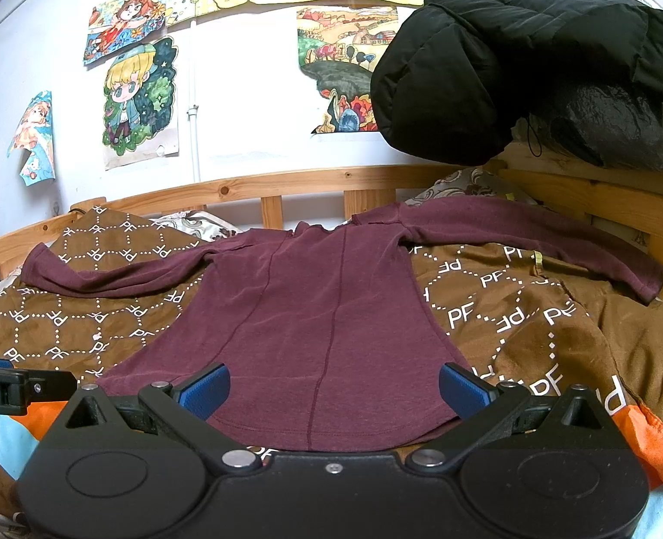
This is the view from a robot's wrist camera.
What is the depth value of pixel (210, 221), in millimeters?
722 millimeters.
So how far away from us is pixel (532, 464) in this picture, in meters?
0.045 meters.
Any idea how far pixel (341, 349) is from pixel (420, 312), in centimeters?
10.4 centimeters.
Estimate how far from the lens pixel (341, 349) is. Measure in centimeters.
35.0 centimeters.
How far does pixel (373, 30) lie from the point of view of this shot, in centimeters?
64.9 centimeters.
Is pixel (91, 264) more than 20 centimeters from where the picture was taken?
Yes.
